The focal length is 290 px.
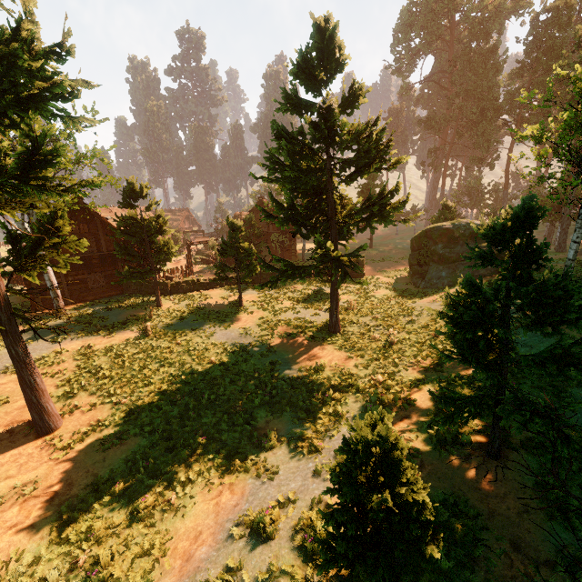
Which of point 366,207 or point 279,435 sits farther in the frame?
point 366,207

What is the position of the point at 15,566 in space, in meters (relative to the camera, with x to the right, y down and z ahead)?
(-6.56, 6.56, 6.92)

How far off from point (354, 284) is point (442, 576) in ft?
71.9

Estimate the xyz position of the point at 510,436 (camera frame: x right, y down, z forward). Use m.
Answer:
(5.91, 3.93, 7.83)

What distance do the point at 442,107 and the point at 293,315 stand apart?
210ft

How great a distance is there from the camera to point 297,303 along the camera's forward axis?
21.2 meters

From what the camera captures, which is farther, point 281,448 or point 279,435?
point 279,435

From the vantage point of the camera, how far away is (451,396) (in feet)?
23.5

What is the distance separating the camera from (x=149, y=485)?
349 inches

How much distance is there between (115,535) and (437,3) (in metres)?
69.2

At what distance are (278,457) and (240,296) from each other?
42.1ft

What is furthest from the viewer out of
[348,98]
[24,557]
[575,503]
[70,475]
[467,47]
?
[467,47]

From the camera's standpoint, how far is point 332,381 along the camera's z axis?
41.4ft

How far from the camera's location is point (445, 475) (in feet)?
23.6

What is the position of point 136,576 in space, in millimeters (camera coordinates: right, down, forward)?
(-3509, 6490, 6625)

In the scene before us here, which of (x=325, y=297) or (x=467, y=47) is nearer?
(x=325, y=297)

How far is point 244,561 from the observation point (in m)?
6.05

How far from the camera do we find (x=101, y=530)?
755 centimetres

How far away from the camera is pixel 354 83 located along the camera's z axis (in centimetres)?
1325

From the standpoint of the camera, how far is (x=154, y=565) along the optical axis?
267 inches

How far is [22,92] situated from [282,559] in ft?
46.1

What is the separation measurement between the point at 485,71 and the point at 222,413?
5429 cm

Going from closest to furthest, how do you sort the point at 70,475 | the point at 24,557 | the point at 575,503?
the point at 575,503
the point at 24,557
the point at 70,475
